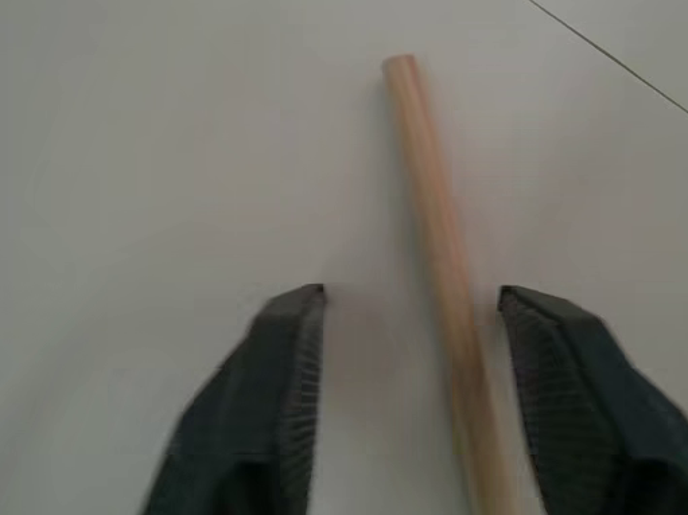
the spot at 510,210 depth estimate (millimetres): 107
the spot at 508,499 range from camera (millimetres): 93
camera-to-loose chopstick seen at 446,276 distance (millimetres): 101
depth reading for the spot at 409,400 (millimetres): 98
